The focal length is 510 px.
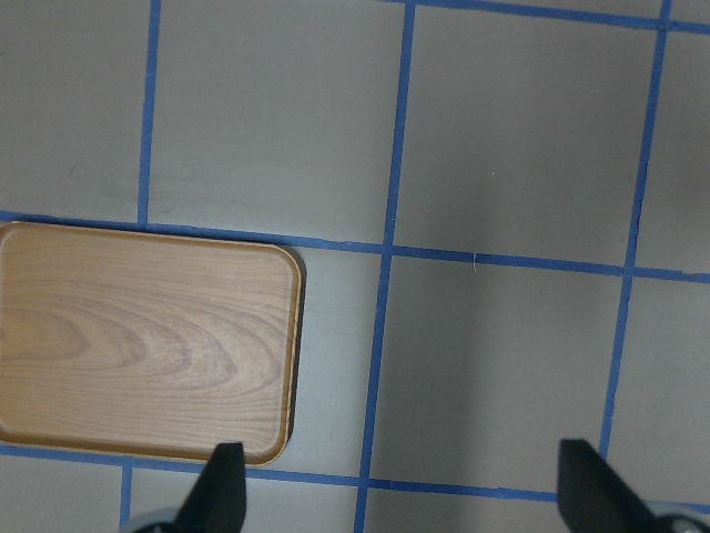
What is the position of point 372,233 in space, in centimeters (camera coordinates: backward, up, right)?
(-50.7, 3.1, 1.2)

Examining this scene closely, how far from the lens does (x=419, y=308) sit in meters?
0.51

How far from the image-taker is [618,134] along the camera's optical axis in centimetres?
50.1

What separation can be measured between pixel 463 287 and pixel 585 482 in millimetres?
387

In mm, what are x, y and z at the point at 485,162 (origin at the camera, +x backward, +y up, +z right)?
(-503, 101, 123)

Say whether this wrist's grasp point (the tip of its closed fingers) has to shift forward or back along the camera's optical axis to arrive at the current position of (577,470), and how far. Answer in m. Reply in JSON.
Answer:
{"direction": "back", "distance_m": 0.026}

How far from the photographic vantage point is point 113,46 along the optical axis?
0.49 metres

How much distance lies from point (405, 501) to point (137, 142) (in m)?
0.45

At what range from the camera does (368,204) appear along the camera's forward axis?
0.51 m

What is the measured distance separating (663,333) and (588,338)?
7.7cm

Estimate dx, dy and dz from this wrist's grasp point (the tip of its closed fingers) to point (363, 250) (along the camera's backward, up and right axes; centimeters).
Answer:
(-34.8, 7.3, -0.8)

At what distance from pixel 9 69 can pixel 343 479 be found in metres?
0.52

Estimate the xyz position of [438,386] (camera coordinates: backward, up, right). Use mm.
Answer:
(-520, -123, 80)

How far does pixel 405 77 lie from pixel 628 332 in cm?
33.8

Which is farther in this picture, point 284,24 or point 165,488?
point 165,488

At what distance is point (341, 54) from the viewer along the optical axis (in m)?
0.49

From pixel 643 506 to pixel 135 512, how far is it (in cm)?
54.6

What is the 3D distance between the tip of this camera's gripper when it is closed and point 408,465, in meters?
0.40

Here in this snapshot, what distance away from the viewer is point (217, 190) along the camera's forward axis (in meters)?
0.50

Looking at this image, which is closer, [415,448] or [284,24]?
[284,24]

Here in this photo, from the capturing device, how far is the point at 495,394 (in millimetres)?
521

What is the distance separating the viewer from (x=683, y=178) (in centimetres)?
50.5

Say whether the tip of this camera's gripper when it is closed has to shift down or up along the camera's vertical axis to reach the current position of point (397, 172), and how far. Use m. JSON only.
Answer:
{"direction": "up", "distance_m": 0.149}

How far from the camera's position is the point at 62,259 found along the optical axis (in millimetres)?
505
